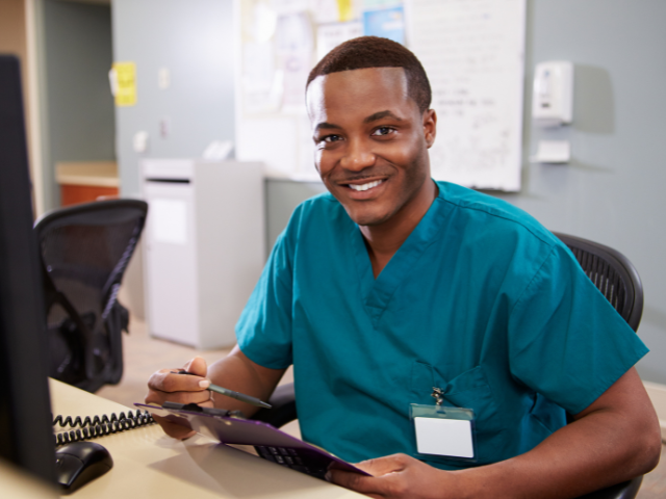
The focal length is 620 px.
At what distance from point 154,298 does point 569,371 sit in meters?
2.89

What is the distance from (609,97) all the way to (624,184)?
323 mm

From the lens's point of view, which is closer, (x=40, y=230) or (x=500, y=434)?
(x=500, y=434)

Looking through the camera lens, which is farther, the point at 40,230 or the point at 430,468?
the point at 40,230

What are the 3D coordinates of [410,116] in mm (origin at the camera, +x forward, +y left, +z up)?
(952, -120, 205)

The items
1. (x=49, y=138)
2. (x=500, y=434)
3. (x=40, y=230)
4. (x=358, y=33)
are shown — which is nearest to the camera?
(x=500, y=434)

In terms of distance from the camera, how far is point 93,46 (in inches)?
204

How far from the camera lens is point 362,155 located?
0.94 meters

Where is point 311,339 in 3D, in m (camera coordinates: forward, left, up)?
(0.98, 0.03, -0.14)

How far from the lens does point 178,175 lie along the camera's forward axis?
3145mm

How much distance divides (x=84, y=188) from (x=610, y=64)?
3.82 metres

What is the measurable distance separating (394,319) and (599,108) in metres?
1.74

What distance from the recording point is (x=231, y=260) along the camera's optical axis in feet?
10.7

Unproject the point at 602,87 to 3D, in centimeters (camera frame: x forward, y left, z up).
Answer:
(226, -99, 59)

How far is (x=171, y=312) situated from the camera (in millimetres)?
3281

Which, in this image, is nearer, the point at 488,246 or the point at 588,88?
the point at 488,246

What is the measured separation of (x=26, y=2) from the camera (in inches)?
190

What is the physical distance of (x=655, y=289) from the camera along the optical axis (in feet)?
7.23

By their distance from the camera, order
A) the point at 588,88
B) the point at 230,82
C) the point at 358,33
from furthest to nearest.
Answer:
the point at 230,82, the point at 358,33, the point at 588,88

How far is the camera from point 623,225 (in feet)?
7.40

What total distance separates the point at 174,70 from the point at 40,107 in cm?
170

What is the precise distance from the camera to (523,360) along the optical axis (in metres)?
0.80

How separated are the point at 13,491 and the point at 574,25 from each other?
2475 millimetres
